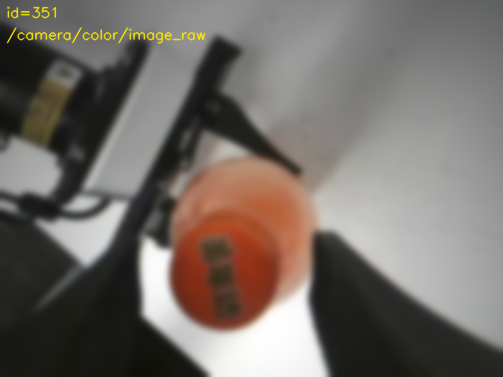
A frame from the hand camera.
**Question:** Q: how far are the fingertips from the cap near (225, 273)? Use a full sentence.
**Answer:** Measured at the fingertips, my distance to the cap near (225, 273) is 0.011 m.

